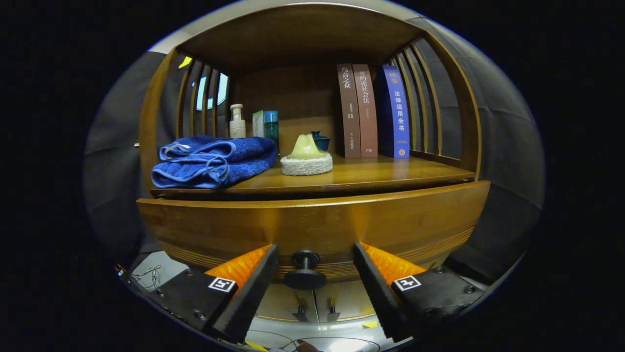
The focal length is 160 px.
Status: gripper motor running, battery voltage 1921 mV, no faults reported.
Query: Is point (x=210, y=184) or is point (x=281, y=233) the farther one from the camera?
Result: point (x=210, y=184)
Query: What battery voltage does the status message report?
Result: 1921 mV
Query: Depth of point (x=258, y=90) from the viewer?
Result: 0.417 metres
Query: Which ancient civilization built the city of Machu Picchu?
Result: The Inca civilization
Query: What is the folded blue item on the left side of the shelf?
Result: A towel or cloth
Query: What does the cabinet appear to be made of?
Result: The cabinet appears to be made of wood.
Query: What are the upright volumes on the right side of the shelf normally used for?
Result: Reading or reference
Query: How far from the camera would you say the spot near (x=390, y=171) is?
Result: 0.195 metres
